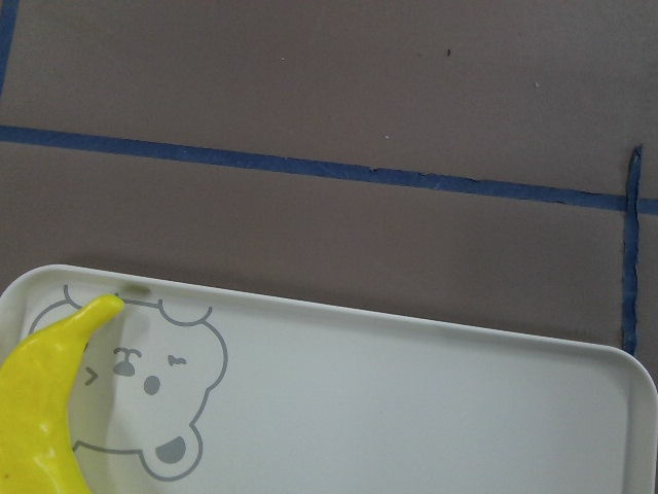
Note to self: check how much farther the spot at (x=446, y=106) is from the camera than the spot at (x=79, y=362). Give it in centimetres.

Around 4.6 cm

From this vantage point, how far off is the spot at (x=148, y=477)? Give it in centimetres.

Around 26.7 cm

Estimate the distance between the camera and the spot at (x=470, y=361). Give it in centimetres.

Around 28.4 cm

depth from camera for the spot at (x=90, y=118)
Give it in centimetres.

Around 29.3 cm

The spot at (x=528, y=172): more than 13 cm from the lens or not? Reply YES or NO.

YES

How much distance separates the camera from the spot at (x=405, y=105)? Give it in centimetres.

Around 30.3 cm

